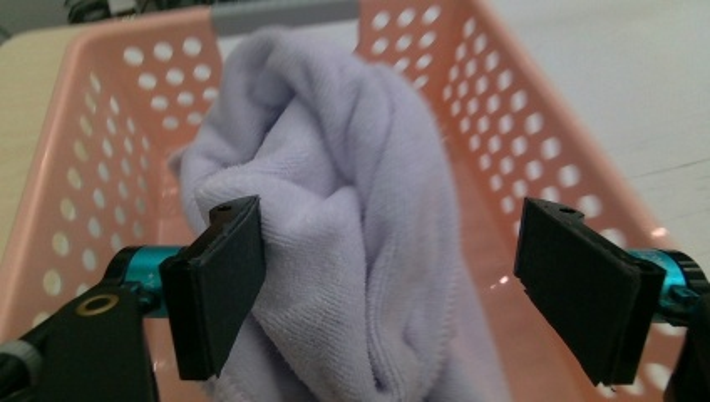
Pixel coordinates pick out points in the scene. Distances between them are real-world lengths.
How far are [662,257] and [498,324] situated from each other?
0.404ft

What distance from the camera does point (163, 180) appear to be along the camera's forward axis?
232mm

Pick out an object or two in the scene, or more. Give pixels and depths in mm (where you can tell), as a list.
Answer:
- salmon-pink perforated plastic basket [518,143]: 178 mm
- crumpled white terry towel [352,210]

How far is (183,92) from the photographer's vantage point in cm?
21.6

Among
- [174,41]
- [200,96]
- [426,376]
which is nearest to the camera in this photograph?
[426,376]

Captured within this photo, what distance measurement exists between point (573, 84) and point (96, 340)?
332 mm

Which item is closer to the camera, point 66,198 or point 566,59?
point 66,198

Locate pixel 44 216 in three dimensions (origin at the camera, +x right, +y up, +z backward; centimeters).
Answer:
(-11.1, -0.6, -12.8)

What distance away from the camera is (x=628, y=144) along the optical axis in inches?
9.90

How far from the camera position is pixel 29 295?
0.12 m

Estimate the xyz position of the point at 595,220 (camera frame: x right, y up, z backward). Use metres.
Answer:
(0.093, -0.008, -0.141)

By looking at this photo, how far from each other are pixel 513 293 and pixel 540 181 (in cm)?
6.4

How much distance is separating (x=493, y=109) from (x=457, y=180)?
0.05 m

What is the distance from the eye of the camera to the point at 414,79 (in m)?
0.24

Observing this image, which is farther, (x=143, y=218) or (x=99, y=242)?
(x=143, y=218)

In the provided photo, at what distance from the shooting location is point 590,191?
14.1 centimetres

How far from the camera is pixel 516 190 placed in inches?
7.35

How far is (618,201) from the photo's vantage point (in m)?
0.13
